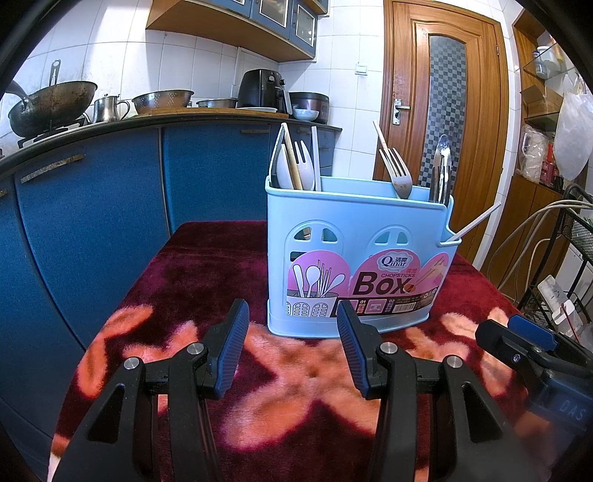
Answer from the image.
Out of the surface at 377,311 and the red flowered cloth at pixel 289,375, the one further from the camera is the surface at 377,311.
For the wooden fork at pixel 398,172 versus the wooden door at pixel 444,111, closer to the camera is the wooden fork.
Looking through the camera, the air fryer at pixel 259,88 is about 94.3 centimeters away.
